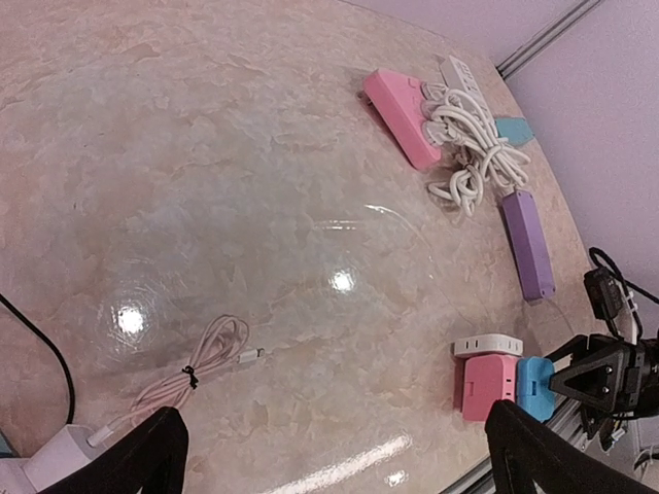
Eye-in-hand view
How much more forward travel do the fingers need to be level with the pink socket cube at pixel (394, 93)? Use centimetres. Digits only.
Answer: 38.3
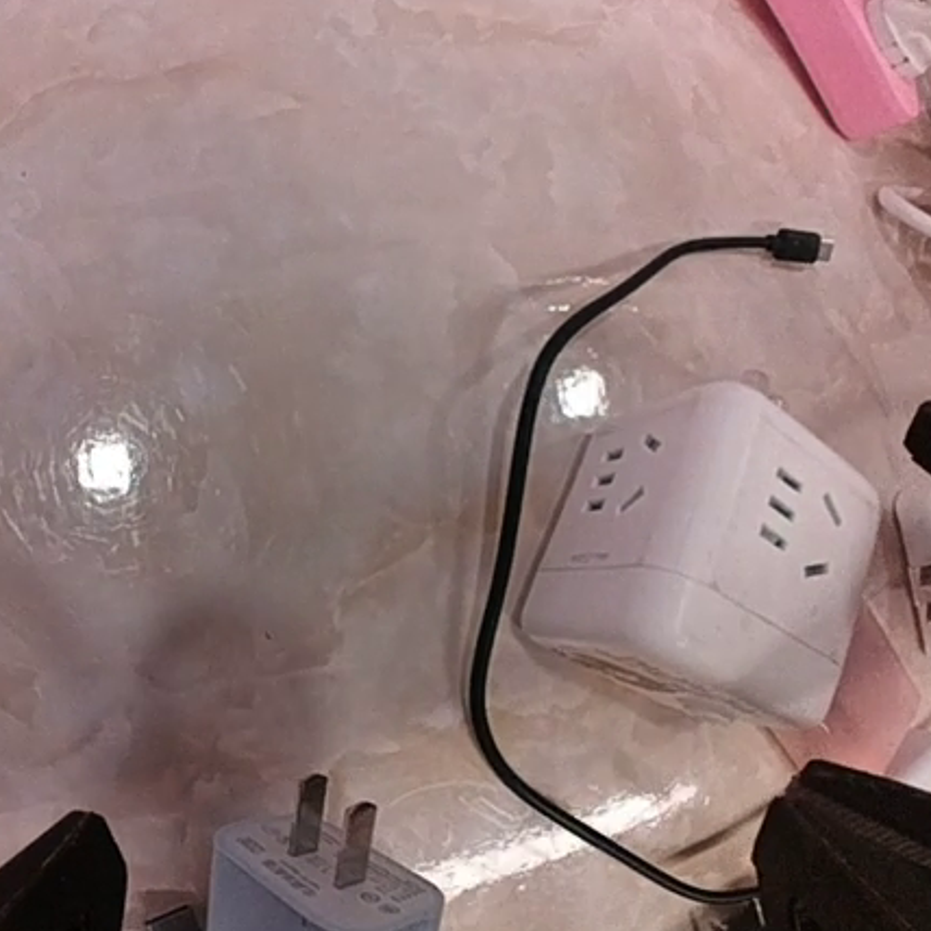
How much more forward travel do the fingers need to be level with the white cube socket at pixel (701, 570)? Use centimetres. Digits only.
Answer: 4.8
